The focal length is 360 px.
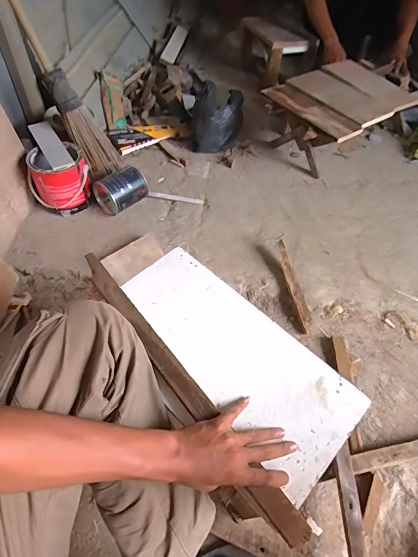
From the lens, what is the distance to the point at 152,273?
25.63 inches

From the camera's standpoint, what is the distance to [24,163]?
1.03 metres

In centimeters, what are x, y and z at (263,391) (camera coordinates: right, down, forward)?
(8.2, 16.9, 52.9)

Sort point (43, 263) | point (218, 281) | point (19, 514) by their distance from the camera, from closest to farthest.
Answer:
point (19, 514) < point (218, 281) < point (43, 263)

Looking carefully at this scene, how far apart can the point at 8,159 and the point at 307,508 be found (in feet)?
3.68

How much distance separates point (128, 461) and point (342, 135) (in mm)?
1014

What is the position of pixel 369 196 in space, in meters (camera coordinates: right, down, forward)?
(0.537, -0.273, 1.186)

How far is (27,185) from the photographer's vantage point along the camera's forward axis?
1.06m

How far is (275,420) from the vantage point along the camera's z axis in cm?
50.5

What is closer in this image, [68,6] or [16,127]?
[16,127]

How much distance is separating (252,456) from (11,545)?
26.6 centimetres

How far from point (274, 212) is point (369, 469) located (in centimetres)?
72.4

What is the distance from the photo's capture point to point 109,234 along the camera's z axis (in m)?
1.05

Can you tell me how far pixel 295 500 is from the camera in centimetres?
44.9

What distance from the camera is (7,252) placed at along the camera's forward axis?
969 mm

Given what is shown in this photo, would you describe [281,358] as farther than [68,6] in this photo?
No

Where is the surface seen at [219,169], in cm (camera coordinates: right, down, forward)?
(3.7, -38.0, 124.4)

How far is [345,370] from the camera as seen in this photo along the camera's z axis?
2.789ft

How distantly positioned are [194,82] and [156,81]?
0.593 ft

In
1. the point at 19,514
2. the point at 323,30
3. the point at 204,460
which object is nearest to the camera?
the point at 19,514

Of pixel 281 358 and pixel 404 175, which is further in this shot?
pixel 404 175

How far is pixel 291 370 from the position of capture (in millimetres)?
552

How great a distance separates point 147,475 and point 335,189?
1.09 meters
